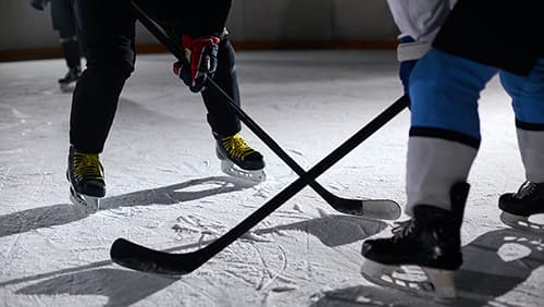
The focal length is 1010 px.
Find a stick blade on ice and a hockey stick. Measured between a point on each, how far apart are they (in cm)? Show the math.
Stick blade on ice: at (152, 259), depth ≈ 324.3 cm
Hockey stick: at (210, 250), depth ≈ 328.0 cm
Gap in the image plane ≈ 18.5 cm
Depth gap = 328.0 − 324.3 = 3.7 cm
Total distance = √(gap in the image plane² + depth gap²) = √(18.5² + 3.7²) = 18.9 cm
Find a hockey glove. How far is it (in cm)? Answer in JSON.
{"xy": [198, 61], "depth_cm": 395.9}
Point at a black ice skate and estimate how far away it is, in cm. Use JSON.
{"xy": [420, 250], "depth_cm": 305.0}
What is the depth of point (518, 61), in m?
2.964
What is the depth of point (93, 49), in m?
3.995
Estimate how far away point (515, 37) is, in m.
2.943
